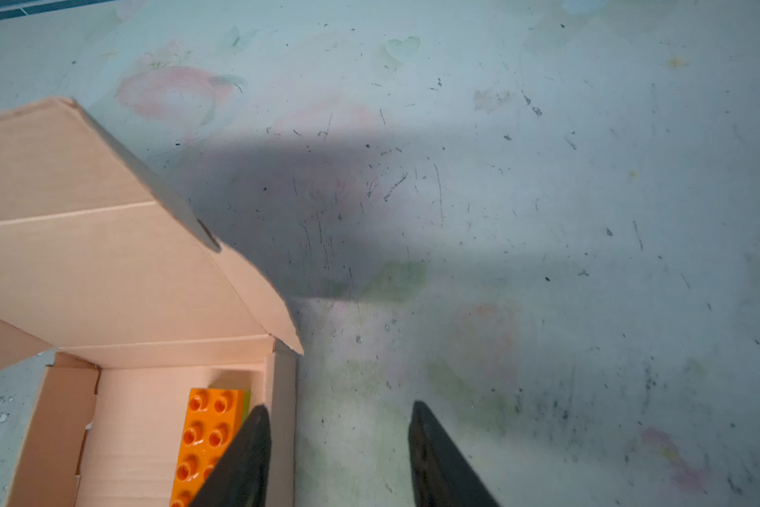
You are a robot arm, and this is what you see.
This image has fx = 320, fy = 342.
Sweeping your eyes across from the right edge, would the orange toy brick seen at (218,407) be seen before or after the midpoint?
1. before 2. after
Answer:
2
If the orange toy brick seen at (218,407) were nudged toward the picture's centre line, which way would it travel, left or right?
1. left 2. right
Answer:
2
